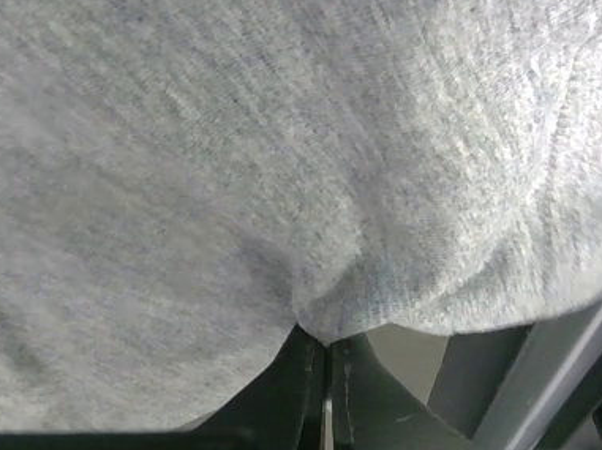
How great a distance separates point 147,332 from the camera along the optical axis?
0.456 feet

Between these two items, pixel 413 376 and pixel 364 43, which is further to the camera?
pixel 413 376

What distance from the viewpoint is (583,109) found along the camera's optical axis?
103mm

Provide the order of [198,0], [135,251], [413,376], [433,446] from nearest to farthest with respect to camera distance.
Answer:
[433,446] → [198,0] → [135,251] → [413,376]

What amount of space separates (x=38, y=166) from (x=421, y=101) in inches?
2.48

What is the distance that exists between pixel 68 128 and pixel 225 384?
8.3cm

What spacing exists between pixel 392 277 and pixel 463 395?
5.56 inches

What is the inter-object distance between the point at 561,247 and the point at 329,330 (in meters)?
0.050

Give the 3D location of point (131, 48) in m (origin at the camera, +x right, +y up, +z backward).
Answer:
(-0.024, 0.025, -0.088)

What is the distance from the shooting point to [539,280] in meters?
0.128

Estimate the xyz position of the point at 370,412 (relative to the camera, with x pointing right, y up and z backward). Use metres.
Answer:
(0.010, -0.026, -0.086)

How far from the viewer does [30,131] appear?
0.321 feet

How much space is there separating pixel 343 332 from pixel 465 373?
0.116 metres

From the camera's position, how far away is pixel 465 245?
4.55 inches

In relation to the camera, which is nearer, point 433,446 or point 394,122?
point 433,446

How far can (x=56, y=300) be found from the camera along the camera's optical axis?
0.424 ft

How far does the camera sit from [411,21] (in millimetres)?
87

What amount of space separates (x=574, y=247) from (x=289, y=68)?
0.071 metres

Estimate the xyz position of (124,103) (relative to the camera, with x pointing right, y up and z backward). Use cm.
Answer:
(-2.6, 1.8, -9.4)

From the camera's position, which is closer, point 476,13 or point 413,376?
point 476,13

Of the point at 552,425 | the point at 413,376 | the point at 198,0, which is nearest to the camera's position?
the point at 198,0

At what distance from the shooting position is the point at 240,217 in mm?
113

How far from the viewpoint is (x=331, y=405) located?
9.3cm
